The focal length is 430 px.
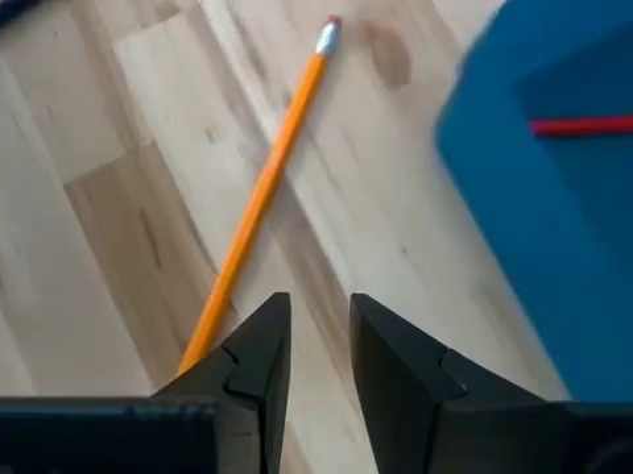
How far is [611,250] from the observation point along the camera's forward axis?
0.648 feet

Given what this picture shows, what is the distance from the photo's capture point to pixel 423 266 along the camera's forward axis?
0.617ft

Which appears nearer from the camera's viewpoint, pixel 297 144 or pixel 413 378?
pixel 413 378

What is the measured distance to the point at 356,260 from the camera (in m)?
0.185

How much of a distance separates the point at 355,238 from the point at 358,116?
55 mm

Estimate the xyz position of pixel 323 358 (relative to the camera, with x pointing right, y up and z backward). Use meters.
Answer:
(0.003, -0.051, -0.180)

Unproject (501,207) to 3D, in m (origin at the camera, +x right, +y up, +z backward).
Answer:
(0.069, 0.011, -0.165)

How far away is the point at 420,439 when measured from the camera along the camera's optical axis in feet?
0.204

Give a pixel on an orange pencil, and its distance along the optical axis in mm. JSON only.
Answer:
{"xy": [257, 198], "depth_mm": 179}

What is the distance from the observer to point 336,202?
18.7 cm

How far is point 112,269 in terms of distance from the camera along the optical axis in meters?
0.174

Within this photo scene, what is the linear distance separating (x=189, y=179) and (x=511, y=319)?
0.152 metres

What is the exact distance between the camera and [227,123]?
0.185 meters

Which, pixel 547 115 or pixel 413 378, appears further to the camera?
pixel 547 115

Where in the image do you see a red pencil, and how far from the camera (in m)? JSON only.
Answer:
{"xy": [615, 125], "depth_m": 0.199}

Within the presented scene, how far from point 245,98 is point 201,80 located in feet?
0.070

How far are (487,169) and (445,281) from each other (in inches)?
2.05

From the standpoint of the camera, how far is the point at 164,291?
0.176 m
